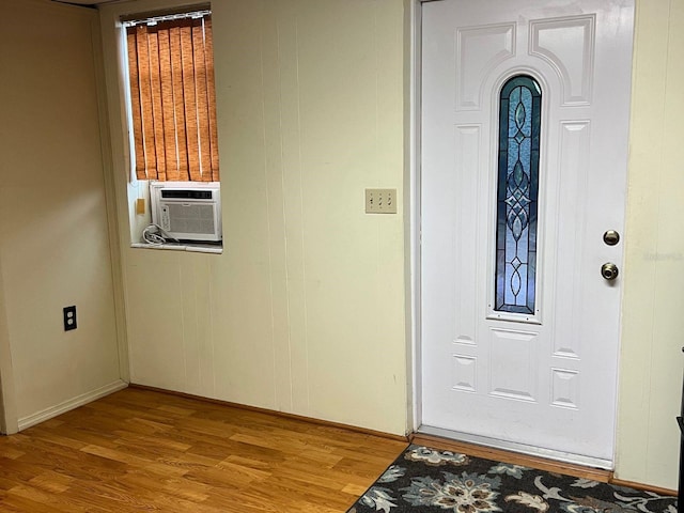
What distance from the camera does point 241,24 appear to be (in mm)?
3301

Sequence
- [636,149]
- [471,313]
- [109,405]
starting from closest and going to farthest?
[636,149] → [471,313] → [109,405]

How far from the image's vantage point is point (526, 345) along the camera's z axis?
3.01m

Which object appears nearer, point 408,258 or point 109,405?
point 408,258

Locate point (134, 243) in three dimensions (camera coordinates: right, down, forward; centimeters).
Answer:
(-116, -7, 386)

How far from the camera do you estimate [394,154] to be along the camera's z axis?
9.93ft

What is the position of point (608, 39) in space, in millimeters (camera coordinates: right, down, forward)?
(1030, -840, 2666)

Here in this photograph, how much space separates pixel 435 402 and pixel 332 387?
0.50 metres

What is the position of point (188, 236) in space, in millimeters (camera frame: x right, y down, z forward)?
(-838, -108, 3773)

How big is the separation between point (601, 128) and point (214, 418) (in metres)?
2.30

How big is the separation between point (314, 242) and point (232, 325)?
68 centimetres

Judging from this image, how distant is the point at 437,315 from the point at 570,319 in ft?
1.94

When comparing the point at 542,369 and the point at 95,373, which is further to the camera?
the point at 95,373

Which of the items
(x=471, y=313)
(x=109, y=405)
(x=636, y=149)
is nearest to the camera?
(x=636, y=149)

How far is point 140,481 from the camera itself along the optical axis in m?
2.90

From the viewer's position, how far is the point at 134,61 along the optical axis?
3.71 metres

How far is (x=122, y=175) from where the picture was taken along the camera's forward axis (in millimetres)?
3803

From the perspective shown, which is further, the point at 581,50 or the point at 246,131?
the point at 246,131

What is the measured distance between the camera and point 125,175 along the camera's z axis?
380 centimetres

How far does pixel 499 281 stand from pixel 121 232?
2119 millimetres

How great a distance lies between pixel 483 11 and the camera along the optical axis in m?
2.87

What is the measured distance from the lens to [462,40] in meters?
2.94

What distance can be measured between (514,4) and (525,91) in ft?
1.14
